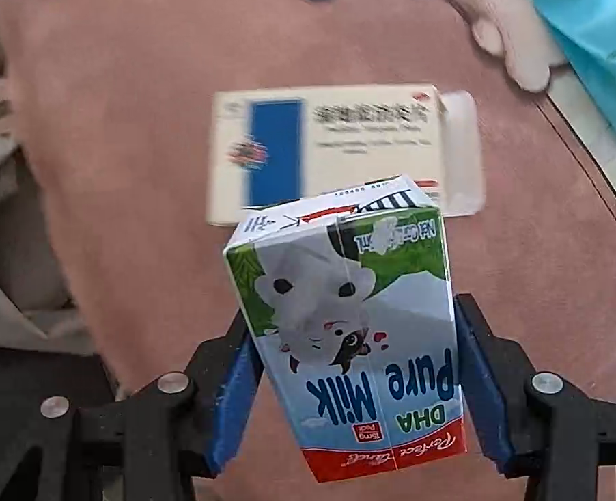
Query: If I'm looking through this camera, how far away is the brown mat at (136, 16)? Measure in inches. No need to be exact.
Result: 11 in
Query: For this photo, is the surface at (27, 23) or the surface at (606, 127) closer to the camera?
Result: the surface at (606, 127)
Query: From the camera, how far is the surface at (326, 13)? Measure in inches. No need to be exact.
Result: 10 in
